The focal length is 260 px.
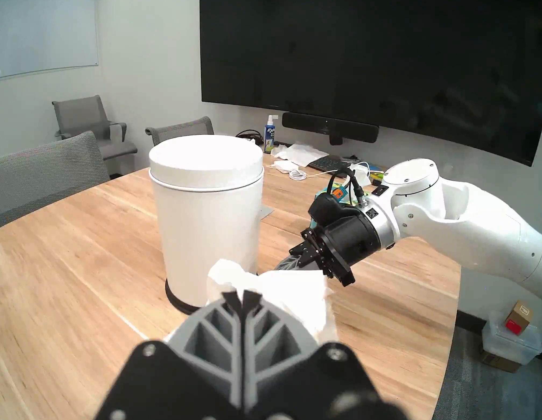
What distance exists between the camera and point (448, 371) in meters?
1.125

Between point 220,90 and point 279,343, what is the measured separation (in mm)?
1586

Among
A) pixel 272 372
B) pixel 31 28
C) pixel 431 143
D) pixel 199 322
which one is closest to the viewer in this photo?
pixel 272 372

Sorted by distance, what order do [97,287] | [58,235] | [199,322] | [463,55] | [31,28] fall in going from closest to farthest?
[199,322]
[97,287]
[58,235]
[463,55]
[31,28]

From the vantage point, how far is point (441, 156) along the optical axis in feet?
3.775

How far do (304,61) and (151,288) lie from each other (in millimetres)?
1168

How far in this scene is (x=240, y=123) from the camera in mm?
1634

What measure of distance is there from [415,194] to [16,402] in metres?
0.626

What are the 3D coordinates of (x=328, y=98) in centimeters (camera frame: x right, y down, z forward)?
(26.5, -50.6, 120.4)

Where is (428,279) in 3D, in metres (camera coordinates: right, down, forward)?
(0.354, 0.152, 0.571)

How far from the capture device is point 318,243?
1.220 ft

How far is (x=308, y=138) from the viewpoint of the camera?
1.454 meters

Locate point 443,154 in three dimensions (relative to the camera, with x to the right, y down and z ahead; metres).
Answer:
(0.762, -0.250, 1.141)

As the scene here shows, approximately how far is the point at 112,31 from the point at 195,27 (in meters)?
0.998

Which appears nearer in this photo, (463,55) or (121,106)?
(463,55)

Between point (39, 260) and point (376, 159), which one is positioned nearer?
point (39, 260)

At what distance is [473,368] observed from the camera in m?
1.130

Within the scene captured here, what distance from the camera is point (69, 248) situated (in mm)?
546

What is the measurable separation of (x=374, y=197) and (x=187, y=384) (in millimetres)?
367

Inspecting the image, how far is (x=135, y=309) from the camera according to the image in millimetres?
419

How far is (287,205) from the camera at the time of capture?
33.19 inches

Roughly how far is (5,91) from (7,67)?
0.191 meters

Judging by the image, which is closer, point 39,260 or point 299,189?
point 39,260
